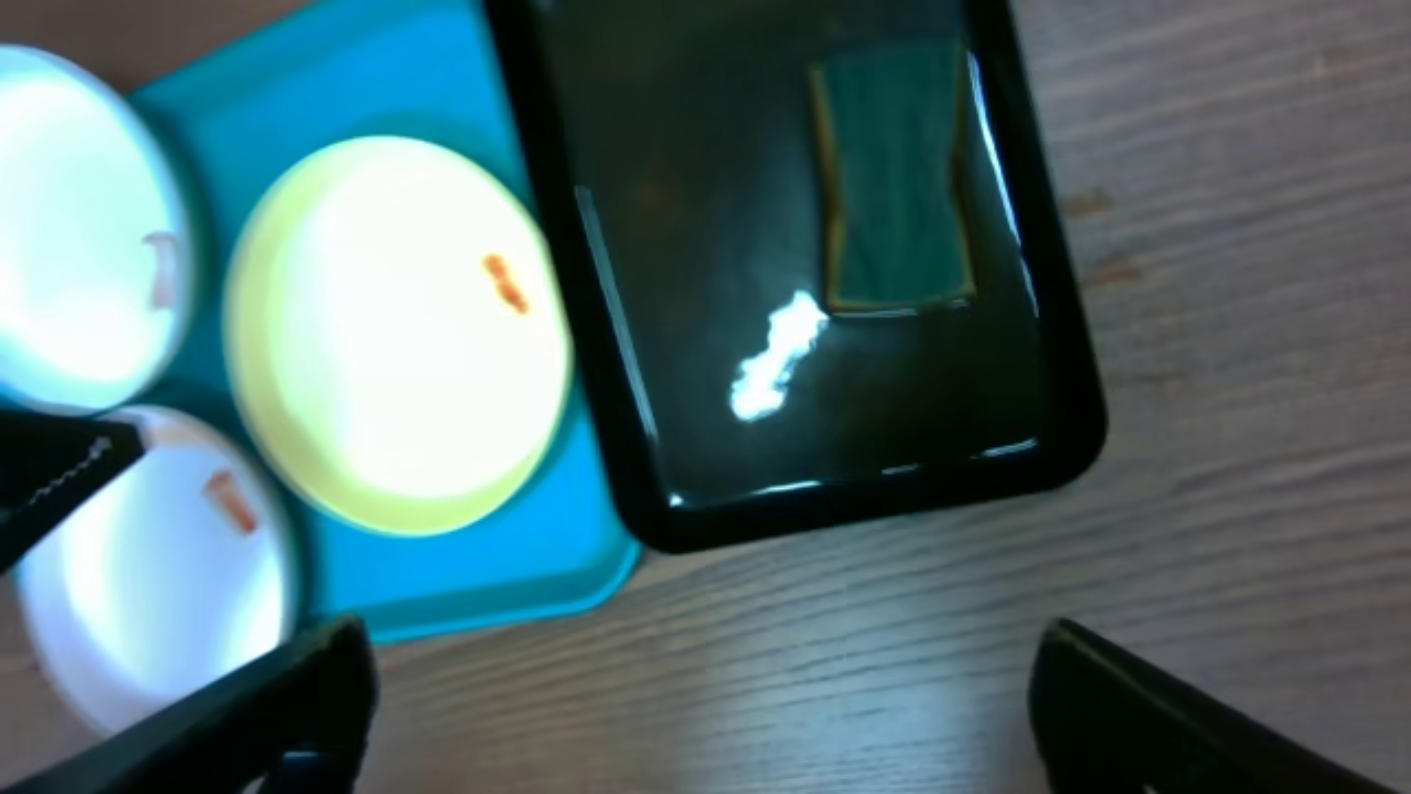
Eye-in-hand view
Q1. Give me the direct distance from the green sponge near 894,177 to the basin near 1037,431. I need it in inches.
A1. It comes to 4.5 inches.

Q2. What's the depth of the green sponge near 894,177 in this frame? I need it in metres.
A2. The green sponge near 894,177 sits about 0.261 metres away.

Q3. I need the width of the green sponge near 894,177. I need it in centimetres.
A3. About 4.6 centimetres, judging by the image.

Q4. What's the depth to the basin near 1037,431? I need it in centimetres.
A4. Maybe 28.1 centimetres.

